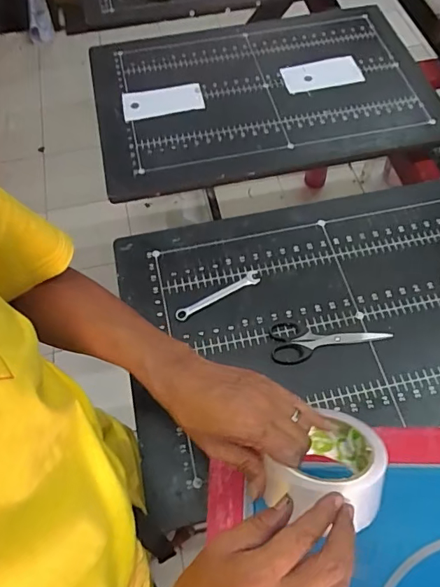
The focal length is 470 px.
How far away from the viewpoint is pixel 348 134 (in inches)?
32.02

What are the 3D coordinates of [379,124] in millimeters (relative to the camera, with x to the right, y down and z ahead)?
(283, -300, 837)

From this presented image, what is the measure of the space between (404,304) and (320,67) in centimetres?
52.9

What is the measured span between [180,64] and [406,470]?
2.711 ft

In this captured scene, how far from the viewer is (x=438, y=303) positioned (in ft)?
2.093

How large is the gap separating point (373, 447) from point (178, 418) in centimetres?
16.1

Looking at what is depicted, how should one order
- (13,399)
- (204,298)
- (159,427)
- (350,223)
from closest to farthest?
(13,399), (159,427), (204,298), (350,223)

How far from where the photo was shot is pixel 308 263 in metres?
0.677

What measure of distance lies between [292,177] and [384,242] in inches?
55.78

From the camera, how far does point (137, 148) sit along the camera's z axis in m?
0.805

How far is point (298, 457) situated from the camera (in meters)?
0.367

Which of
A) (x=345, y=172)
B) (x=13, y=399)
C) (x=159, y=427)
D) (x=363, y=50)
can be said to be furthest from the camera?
(x=345, y=172)

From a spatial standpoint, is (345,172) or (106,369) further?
(345,172)

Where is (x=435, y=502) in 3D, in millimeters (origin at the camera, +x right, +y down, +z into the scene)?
(213, 207, 465)

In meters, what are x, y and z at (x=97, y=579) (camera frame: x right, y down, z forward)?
(-0.086, 0.202, 0.331)

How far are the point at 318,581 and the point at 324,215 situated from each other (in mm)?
526

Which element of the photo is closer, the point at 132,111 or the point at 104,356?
the point at 104,356

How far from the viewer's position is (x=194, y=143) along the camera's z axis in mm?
810

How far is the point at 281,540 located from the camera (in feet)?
1.007

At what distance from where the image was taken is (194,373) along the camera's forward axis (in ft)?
1.303

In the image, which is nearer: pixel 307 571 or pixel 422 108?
pixel 307 571

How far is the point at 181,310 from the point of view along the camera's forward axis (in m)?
0.628

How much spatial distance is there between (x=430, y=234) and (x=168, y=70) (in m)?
0.598
